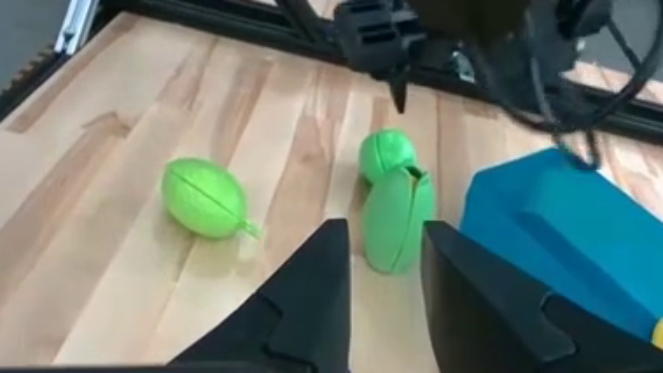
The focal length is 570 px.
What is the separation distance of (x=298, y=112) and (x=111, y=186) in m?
0.20

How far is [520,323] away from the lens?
0.231 ft

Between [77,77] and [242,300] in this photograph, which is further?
[77,77]

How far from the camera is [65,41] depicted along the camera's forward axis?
0.56 m

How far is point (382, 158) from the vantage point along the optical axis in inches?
18.56

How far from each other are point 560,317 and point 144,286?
347 millimetres

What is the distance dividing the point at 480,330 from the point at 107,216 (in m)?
0.38

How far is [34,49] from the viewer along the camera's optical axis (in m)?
2.00

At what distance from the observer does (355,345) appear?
1.246 feet

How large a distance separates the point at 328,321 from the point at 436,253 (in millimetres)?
36

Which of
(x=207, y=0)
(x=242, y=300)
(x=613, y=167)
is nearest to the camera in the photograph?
(x=242, y=300)

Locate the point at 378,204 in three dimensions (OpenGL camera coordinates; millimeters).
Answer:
(32, -11, -387)

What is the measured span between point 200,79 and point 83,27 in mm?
130

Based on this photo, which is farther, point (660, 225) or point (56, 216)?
point (660, 225)

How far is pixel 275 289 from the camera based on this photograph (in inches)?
3.09

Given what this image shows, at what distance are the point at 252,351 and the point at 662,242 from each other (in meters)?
0.46

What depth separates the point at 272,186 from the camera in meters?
0.48

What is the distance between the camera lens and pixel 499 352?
2.98 inches

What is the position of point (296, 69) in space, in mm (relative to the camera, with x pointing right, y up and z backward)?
(-38, 130, -627)

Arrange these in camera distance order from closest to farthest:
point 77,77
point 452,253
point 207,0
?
point 452,253
point 77,77
point 207,0

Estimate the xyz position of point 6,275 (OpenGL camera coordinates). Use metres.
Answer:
(-0.204, -0.056, -0.365)

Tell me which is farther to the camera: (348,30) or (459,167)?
(459,167)

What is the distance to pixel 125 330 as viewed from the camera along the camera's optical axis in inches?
13.94
